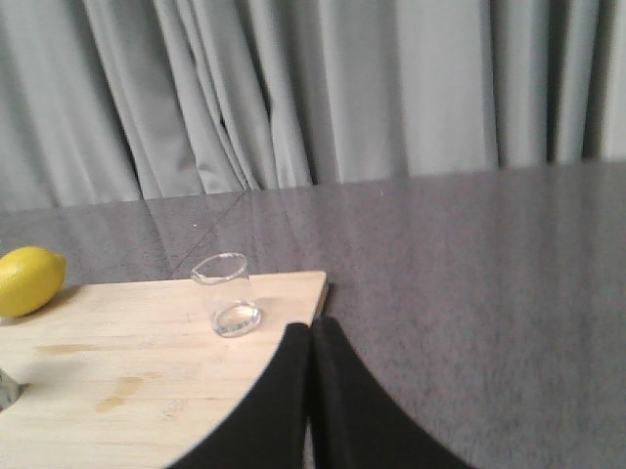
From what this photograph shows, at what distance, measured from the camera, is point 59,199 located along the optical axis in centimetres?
94.8

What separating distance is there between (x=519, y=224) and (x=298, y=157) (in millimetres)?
368

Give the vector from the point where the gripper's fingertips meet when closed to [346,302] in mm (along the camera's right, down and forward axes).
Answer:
(29, 45, 350)

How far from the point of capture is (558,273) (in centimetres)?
45.5

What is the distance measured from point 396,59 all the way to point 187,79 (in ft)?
1.07

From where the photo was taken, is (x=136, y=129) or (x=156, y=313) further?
(x=136, y=129)

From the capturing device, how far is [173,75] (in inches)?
32.08

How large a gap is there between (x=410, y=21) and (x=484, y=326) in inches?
18.57

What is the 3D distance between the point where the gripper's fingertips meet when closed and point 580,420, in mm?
266

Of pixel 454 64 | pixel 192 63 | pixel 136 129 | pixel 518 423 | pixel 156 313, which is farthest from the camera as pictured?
pixel 136 129

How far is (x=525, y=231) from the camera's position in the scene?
1.773 ft

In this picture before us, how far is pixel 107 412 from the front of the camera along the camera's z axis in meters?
0.36

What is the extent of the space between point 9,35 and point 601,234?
969 millimetres

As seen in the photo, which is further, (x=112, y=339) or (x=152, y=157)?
(x=152, y=157)

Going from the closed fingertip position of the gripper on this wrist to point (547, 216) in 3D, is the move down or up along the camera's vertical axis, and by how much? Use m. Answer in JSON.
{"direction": "up", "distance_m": 0.041}

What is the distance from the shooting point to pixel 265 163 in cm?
81.7

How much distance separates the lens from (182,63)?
2.462 feet

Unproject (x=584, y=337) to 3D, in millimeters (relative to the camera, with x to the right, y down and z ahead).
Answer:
(206, 87, 371)

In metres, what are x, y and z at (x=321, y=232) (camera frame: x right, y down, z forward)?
(0.006, 0.011, 0.627)

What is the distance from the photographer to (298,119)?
76.9 cm

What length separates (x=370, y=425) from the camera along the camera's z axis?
71 millimetres

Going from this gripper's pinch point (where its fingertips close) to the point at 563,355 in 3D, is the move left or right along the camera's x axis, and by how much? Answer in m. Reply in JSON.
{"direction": "right", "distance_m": 0.182}

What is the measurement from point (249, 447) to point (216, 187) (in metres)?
0.81

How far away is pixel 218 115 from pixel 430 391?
579 millimetres

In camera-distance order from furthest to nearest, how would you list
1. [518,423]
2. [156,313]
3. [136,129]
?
[136,129]
[156,313]
[518,423]

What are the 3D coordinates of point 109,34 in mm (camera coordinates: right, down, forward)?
(-323, -294, 750)

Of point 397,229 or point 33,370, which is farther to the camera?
point 397,229
